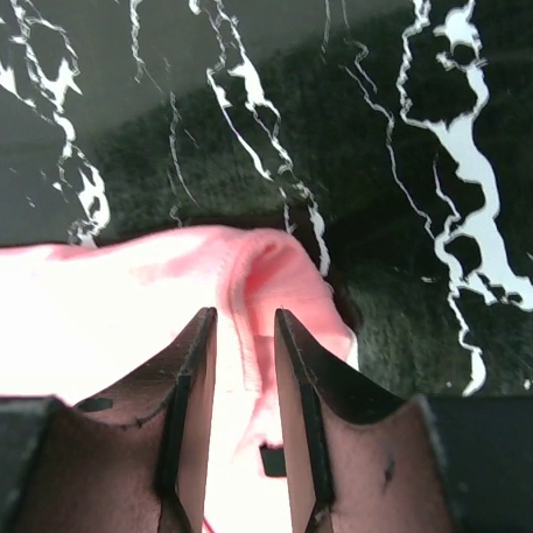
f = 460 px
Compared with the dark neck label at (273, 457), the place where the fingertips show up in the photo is higher.
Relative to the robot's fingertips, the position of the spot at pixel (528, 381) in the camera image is lower.
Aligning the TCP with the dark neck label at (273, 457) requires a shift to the right.
